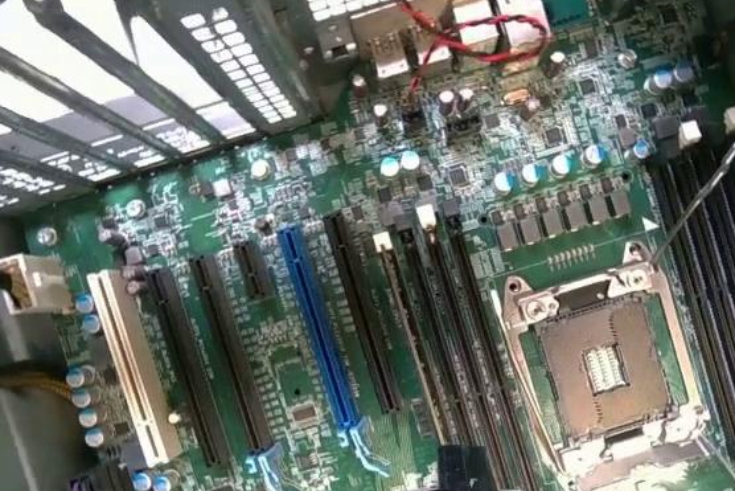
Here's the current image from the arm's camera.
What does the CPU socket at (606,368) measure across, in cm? 7.7 cm
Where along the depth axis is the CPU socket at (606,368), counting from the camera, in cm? 23.4 cm
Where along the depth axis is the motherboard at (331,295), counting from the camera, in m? 0.234 m
